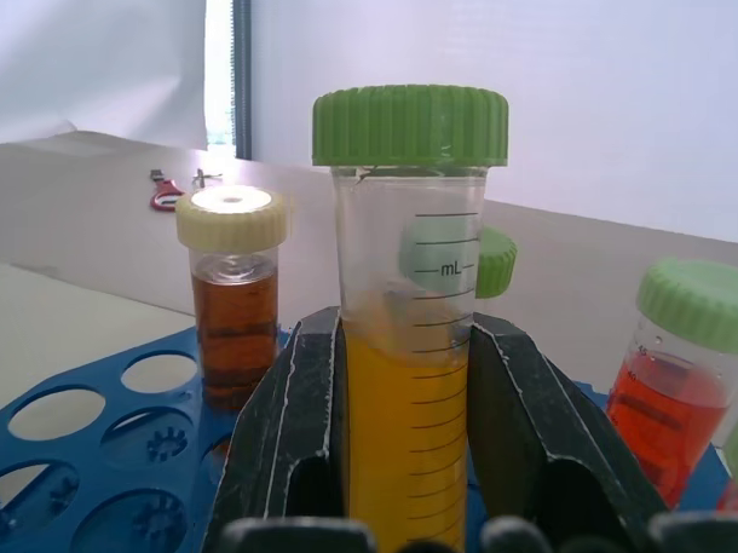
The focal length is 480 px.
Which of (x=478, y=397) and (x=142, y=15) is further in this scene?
(x=142, y=15)

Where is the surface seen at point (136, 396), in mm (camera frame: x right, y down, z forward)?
(-86, 44, 174)

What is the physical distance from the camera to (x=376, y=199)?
0.075 m

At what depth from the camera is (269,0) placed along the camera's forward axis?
86.2 cm

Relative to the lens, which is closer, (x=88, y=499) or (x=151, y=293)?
(x=88, y=499)

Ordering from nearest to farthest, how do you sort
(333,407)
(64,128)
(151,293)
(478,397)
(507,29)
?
(333,407)
(478,397)
(151,293)
(507,29)
(64,128)

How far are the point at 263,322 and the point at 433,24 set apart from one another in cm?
78.1

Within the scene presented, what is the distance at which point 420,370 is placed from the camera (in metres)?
0.080

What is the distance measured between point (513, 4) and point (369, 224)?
83.1 cm

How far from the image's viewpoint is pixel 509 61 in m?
0.781

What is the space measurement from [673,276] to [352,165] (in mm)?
101

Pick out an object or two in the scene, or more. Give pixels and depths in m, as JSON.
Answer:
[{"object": "cream cap", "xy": [234, 228], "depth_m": 0.144}, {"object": "green cap", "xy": [702, 305], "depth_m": 0.120}]

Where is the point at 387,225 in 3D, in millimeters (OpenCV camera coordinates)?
(3, -8, 75)

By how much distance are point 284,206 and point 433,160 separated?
0.312 ft

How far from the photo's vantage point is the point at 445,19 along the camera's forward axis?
0.787 meters

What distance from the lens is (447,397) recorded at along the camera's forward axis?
0.083 m

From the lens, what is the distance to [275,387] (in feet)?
0.220

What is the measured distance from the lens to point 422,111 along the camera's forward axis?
0.223ft
